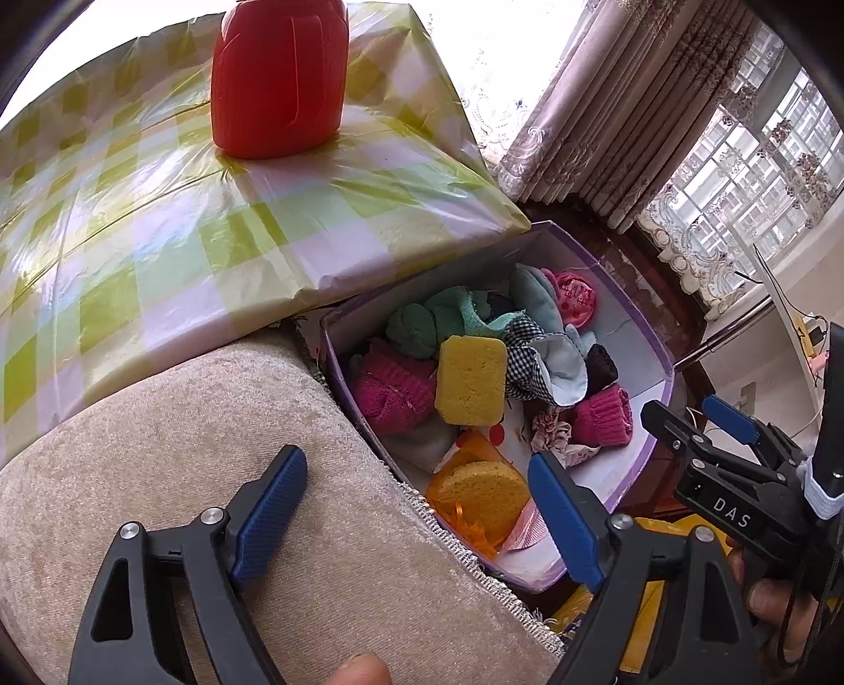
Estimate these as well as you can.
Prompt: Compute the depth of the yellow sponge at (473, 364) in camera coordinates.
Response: approx. 23.7 centimetres

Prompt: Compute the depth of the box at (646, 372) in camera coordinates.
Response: approx. 32.3 centimetres

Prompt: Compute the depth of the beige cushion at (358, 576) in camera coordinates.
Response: approx. 8.6 centimetres

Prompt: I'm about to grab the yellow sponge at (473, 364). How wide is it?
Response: approx. 5.0 centimetres

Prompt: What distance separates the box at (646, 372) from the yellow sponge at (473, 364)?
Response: approx. 25.3 centimetres

